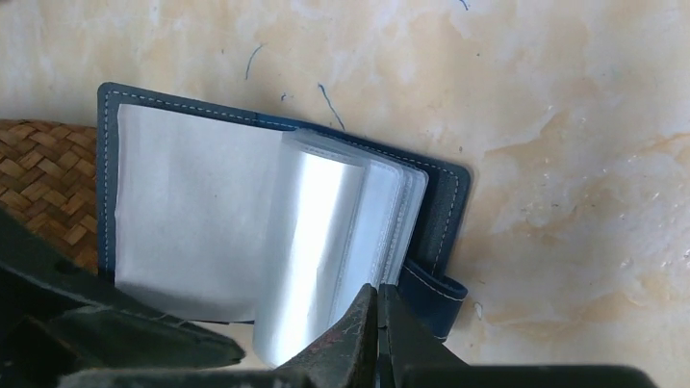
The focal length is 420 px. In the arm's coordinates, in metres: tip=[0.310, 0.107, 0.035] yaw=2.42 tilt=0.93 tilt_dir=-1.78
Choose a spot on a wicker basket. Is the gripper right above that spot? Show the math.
Wicker basket: at (32, 183)
Going straight down, the gripper lands at: (412, 280)
Error right in the image ~ -0.221 m
Error up in the image ~ 0.040 m
Image right, in the arm's axes = (cos(yaw), sin(yaw)) = (cos(2.42), sin(2.42)) = (-0.751, 0.661)
Image up, in the arm's axes = (-sin(yaw), cos(yaw)) = (-0.661, -0.751)
Move = error right * image right + error up * image up = -0.221 * (-0.751, 0.661) + 0.040 * (-0.661, -0.751) = (0.140, -0.176) m
New position = tip + move = (0.310, 0.107) + (0.140, -0.176) = (0.450, -0.069) m
Distance to move = sqrt(0.140**2 + (-0.176)**2) = 0.225 m
Lined up (within 0.02 m)? 0.225 >= 0.02, so no
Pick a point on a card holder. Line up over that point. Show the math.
Card holder: at (191, 207)
Going straight down, the gripper lands at: (412, 280)
Error right in the image ~ -0.085 m
Error up in the image ~ 0.028 m
Image right, in the arm's axes = (cos(yaw), sin(yaw)) = (cos(2.42), sin(2.42)) = (-0.751, 0.661)
Image up, in the arm's axes = (-sin(yaw), cos(yaw)) = (-0.661, -0.751)
Move = error right * image right + error up * image up = -0.085 * (-0.751, 0.661) + 0.028 * (-0.661, -0.751) = (0.045, -0.077) m
New position = tip + move = (0.310, 0.107) + (0.045, -0.077) = (0.355, 0.030) m
Distance to move = sqrt(0.045**2 + (-0.077)**2) = 0.089 m
Already lined up (within 0.02 m)? 0.089 >= 0.02, so no
